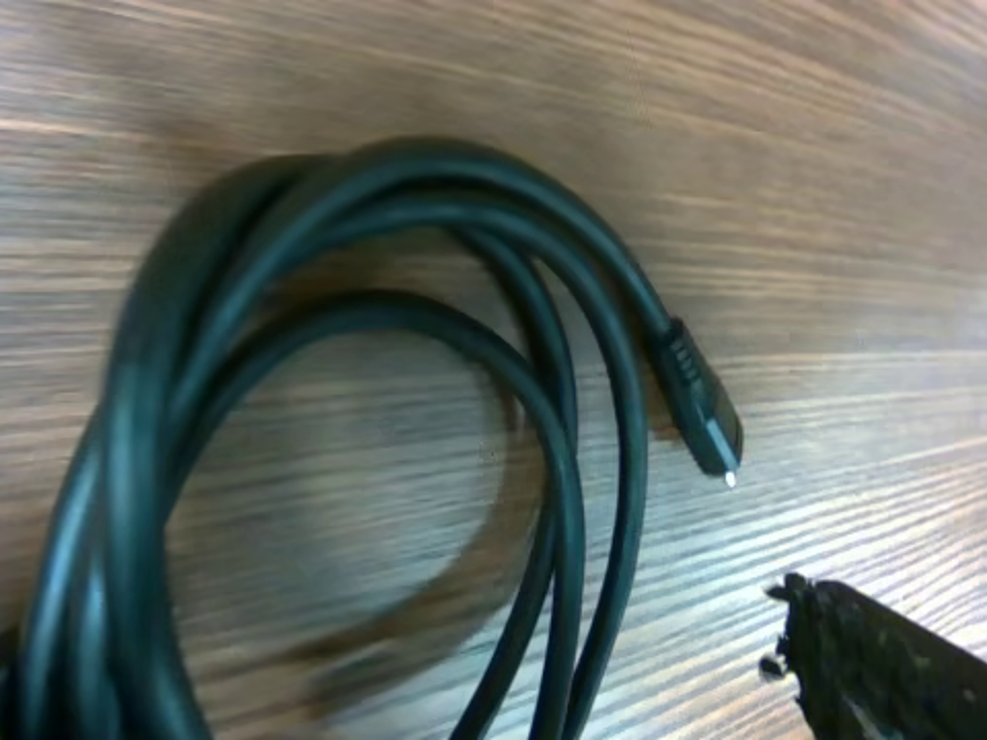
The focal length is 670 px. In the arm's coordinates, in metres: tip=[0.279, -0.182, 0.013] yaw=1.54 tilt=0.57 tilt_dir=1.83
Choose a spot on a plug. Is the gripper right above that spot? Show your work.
Plug: at (706, 418)
Where the gripper would land: (405, 520)
Gap right in the image ≈ 0.061 m
Gap up in the image ≈ 0.012 m
Image right, in the arm's axes = (cos(yaw), sin(yaw)) = (cos(1.54), sin(1.54)) = (0.031, 1.000)
Image up, in the arm's axes = (-sin(yaw), cos(yaw)) = (-1.000, 0.031)
Move = gap right × image right + gap up × image up = 0.061 × (0.031, 1.000) + 0.012 × (-1.000, 0.031) = (-0.010, 0.061) m
Goal = tip + move = (0.279, -0.182) + (-0.010, 0.061) = (0.269, -0.121) m
Distance to move = √((-0.010)² + 0.061²) = 0.062 m
Lined up (within 0.02 m)? 0.062 ≥ 0.02, so no
